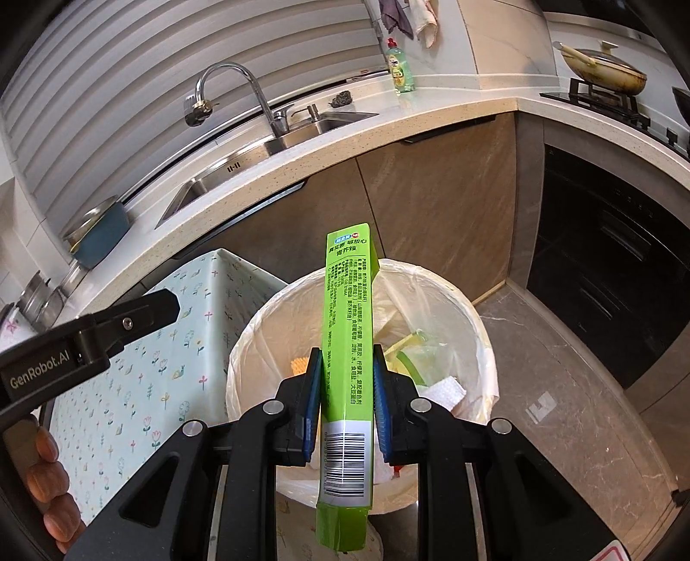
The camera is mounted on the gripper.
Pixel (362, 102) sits 0.770 meters from the camera.
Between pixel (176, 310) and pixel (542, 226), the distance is 0.921 meters.
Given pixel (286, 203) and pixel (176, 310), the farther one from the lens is pixel (286, 203).
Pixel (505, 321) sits 0.909 meters from the camera.
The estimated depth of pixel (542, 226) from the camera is 0.666 meters.
